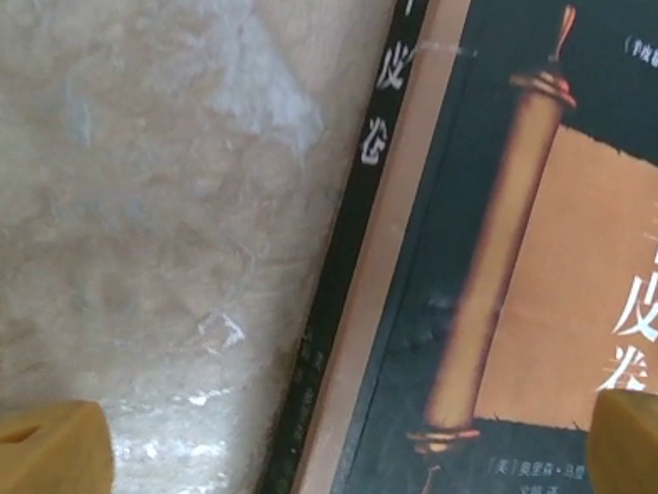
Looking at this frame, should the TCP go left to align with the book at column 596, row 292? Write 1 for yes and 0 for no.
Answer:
0
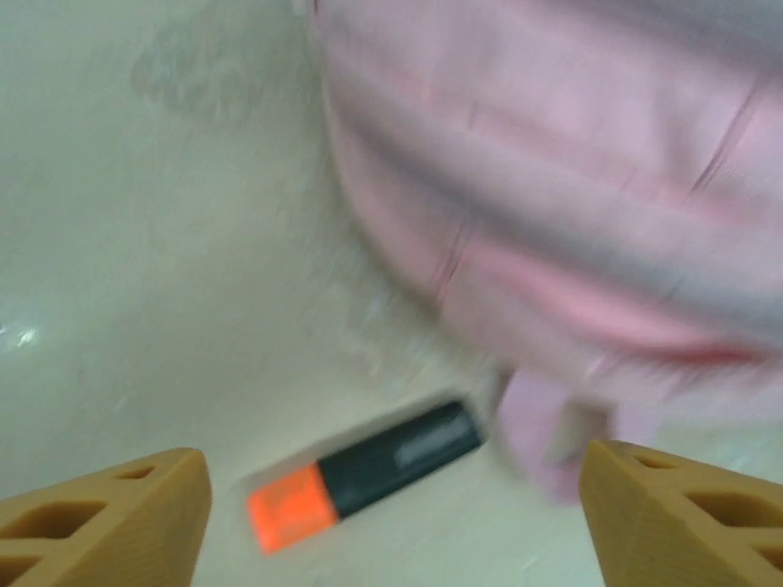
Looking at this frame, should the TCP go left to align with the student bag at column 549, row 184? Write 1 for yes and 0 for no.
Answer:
0
